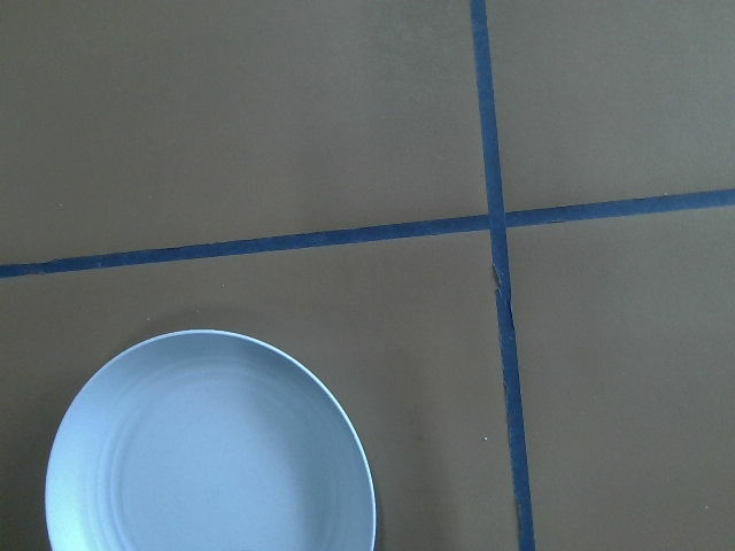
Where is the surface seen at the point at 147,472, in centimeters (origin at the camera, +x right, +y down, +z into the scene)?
(-15.8, 14.2, 37.9)

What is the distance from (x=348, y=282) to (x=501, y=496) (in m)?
0.173

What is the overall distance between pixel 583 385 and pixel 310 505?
198mm

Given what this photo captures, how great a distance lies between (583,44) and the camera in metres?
0.349

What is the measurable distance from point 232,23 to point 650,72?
0.289m

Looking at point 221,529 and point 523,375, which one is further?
point 221,529

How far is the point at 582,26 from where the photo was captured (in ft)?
1.146

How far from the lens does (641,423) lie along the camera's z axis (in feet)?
1.104

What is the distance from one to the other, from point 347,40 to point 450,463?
29.9cm

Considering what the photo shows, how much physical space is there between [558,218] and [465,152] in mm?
75

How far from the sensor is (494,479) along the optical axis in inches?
13.73

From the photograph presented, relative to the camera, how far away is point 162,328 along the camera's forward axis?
38.7 cm

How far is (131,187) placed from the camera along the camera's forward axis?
39.3 centimetres

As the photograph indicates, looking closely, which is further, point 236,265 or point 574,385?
point 236,265

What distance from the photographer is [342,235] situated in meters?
0.368

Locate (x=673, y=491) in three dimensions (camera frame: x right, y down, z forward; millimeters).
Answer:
(191, 137, 333)

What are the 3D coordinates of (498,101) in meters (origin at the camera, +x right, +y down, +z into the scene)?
(0.087, -0.115, 0.356)

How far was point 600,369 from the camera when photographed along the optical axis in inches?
13.43

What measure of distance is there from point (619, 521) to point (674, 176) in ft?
0.731

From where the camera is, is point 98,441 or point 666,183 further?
point 98,441

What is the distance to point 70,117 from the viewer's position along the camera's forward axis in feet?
1.320
